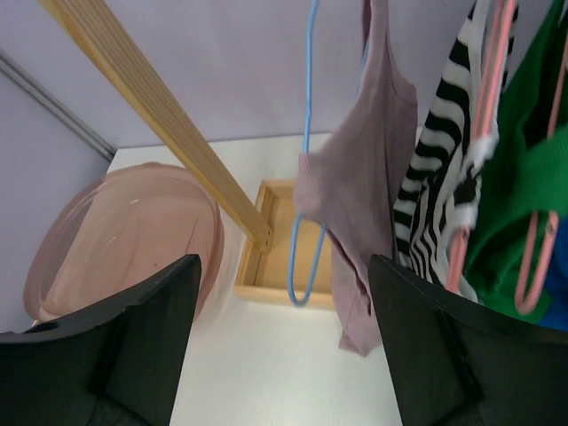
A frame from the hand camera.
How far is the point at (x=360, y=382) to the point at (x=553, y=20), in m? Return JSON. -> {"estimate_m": 0.493}
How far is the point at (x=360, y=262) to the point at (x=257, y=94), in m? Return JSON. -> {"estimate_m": 0.504}
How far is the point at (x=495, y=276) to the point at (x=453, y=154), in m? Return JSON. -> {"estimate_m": 0.147}
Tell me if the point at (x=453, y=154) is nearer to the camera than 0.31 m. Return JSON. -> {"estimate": false}
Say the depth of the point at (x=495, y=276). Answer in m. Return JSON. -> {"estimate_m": 0.330}
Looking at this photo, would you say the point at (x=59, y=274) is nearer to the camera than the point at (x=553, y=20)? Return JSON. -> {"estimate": false}
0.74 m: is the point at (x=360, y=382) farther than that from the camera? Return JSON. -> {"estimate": false}
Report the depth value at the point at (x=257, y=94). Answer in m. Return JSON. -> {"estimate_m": 0.717}
